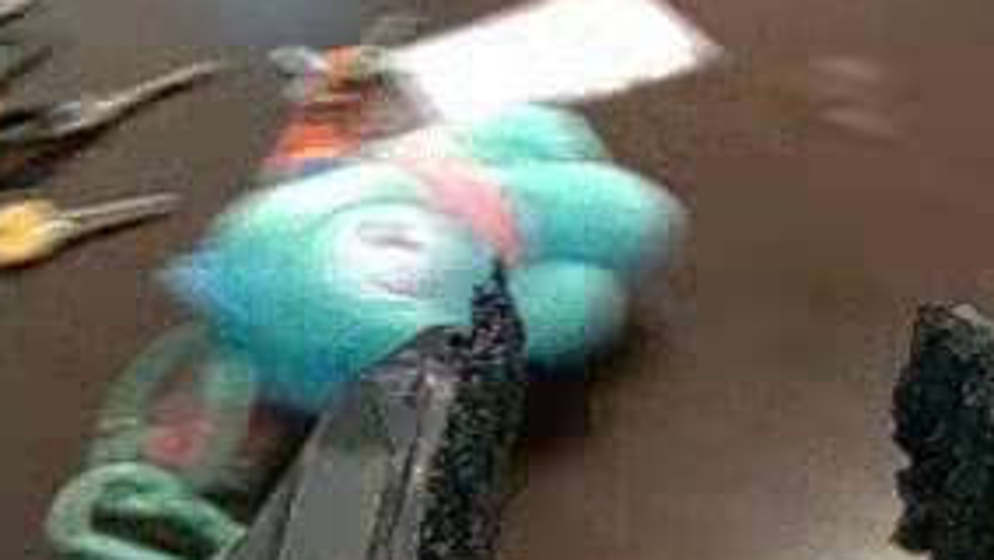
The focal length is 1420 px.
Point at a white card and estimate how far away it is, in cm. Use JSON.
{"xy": [589, 40], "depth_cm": 43.0}
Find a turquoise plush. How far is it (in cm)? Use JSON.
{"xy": [341, 264], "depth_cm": 27.2}
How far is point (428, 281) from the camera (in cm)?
27.3
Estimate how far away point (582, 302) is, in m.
0.298
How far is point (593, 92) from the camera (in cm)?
40.4
